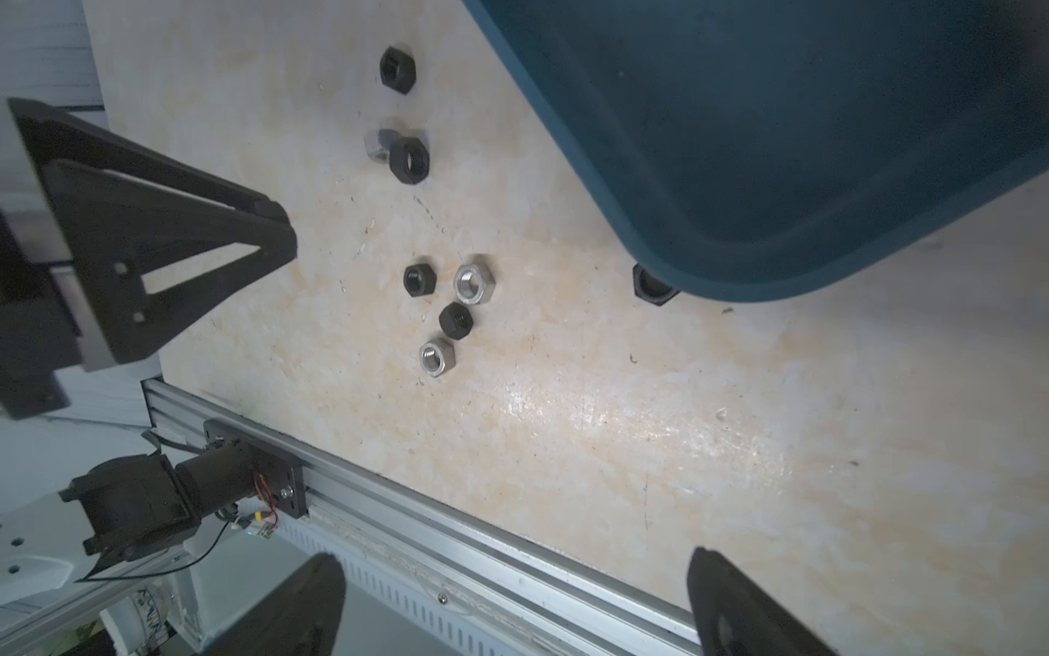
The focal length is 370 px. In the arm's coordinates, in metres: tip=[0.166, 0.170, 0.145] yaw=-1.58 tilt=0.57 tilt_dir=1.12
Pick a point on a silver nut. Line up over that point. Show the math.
Silver nut: pixel (475, 281)
Spot straight below the gripper: (638, 394)
Offset right in the image ≈ -0.109 m
Offset up in the image ≈ 0.055 m
Image right, in the arm's axes = (cos(yaw), sin(yaw)) = (cos(-1.58), sin(-1.58)) = (-0.009, -1.000)
Image up, in the arm's axes = (-sin(yaw), cos(yaw)) = (1.000, -0.009)
Move = offset right × image right + offset up × image up = -0.109 × (-0.009, -1.000) + 0.055 × (1.000, -0.009) = (0.056, 0.109) m
New position = tip + move = (0.166, 0.170) + (0.056, 0.109) = (0.222, 0.279) m
Distance to move = √(0.056² + 0.109²) = 0.123 m
Lined up before moving (within 0.02 m)? 0.123 ≥ 0.02, so no
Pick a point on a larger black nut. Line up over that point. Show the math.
Larger black nut: pixel (410, 156)
Spot straight below the gripper: (638, 394)
Offset right in the image ≈ -0.148 m
Offset up in the image ≈ 0.129 m
Image right, in the arm's axes = (cos(yaw), sin(yaw)) = (cos(-1.58), sin(-1.58)) = (-0.009, -1.000)
Image up, in the arm's axes = (-sin(yaw), cos(yaw)) = (1.000, -0.009)
Move = offset right × image right + offset up × image up = -0.148 × (-0.009, -1.000) + 0.129 × (1.000, -0.009) = (0.130, 0.147) m
New position = tip + move = (0.166, 0.170) + (0.130, 0.147) = (0.296, 0.317) m
Distance to move = √(0.130² + 0.147²) = 0.196 m
Lined up before moving (within 0.02 m)? 0.196 ≥ 0.02, so no
